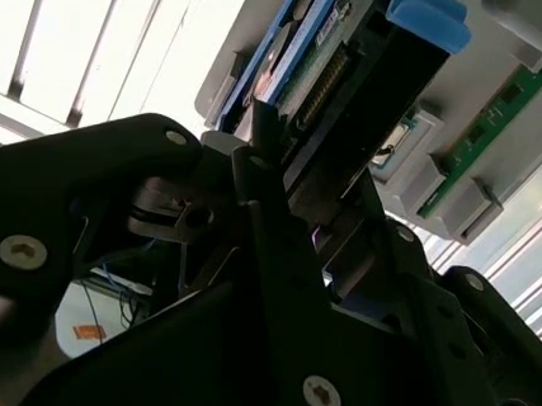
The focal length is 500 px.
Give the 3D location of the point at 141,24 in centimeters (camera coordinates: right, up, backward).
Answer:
(-7.6, 10.4, -28.9)

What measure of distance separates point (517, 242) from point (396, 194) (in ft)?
0.351

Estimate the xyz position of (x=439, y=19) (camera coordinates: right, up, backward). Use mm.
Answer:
(35, 38, -104)

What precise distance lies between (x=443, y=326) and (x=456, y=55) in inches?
9.19

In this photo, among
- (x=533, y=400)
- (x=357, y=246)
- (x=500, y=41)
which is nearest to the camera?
(x=533, y=400)

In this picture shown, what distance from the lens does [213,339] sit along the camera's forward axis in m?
0.075

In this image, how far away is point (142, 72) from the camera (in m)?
0.305

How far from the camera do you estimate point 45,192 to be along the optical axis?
80mm

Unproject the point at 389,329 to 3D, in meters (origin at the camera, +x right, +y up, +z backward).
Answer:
(0.022, -0.023, -0.094)

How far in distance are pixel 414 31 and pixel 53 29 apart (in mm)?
254

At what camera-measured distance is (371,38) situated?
116mm

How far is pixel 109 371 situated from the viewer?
6.4 cm

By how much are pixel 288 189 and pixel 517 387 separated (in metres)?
0.067

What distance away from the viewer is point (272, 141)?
13.2 centimetres

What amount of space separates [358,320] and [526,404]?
0.039 m

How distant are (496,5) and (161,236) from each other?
0.388ft

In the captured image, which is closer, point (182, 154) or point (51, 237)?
point (51, 237)

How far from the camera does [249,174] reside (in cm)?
11.0

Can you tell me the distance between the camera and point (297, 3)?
209 millimetres

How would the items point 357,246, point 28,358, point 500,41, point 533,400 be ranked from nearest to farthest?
point 28,358 → point 533,400 → point 357,246 → point 500,41

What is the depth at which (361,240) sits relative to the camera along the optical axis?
128mm

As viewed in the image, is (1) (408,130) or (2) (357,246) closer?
(2) (357,246)

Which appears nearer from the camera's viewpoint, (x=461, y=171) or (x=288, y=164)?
(x=288, y=164)
